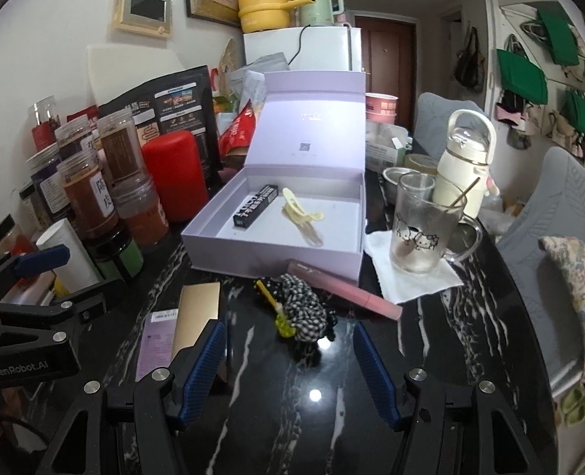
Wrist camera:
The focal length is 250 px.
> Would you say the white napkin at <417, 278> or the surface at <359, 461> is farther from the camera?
The white napkin at <417, 278>
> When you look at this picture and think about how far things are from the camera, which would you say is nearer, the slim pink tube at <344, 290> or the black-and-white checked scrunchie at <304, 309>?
The black-and-white checked scrunchie
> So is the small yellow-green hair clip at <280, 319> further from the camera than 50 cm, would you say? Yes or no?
No
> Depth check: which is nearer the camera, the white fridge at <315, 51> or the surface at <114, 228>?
The surface at <114, 228>
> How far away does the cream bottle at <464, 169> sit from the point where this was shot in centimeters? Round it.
Around 32 cm
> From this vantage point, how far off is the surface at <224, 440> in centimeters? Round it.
Around 15 cm
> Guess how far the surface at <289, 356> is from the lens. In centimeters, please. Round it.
Around 22 cm
